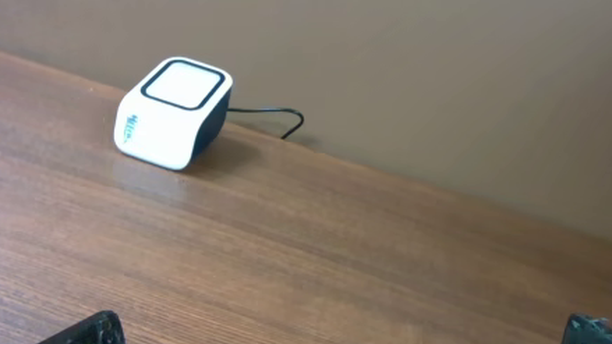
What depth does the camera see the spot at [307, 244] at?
44.1 centimetres
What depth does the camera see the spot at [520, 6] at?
52.4 centimetres
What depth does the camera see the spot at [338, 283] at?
40.0 centimetres
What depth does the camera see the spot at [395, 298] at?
39.8 centimetres
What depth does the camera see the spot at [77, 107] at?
57.6 centimetres
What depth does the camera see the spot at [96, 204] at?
42.0 centimetres
